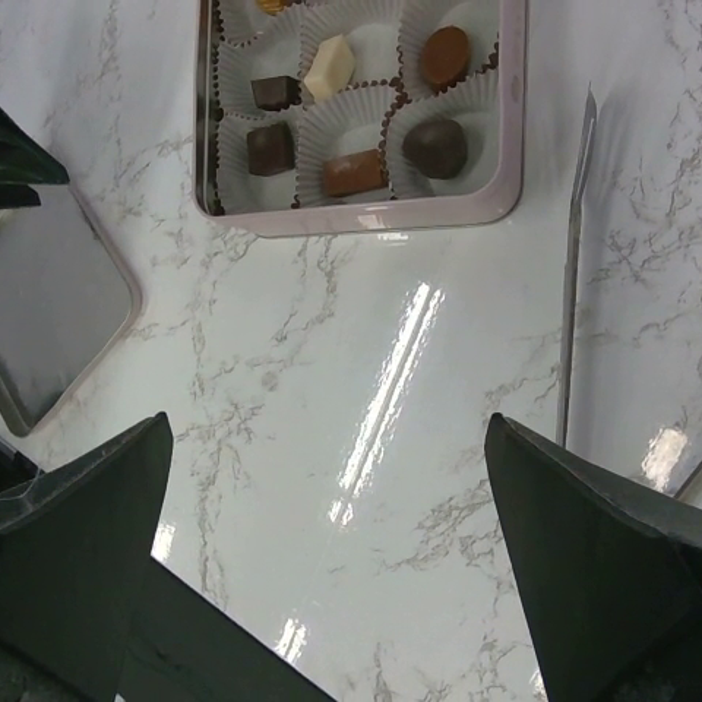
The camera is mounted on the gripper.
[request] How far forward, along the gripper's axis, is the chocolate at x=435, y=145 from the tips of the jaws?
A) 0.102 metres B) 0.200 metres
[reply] B)
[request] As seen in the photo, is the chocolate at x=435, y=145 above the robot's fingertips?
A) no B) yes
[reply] B)
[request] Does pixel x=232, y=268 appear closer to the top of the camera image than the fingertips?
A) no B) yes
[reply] B)
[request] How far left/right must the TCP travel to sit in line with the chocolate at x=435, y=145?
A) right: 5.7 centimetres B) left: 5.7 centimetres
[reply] A)
